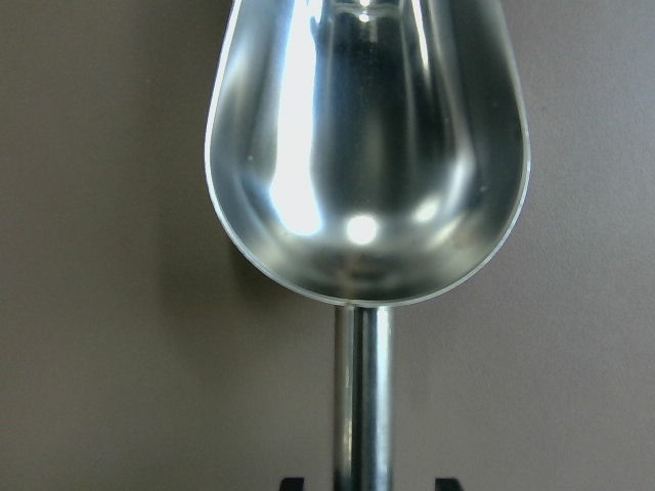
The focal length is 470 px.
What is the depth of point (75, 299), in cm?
18.4
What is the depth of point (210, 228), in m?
0.18
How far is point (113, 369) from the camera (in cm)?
18.5
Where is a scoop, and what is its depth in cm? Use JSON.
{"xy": [366, 150], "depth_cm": 15.5}
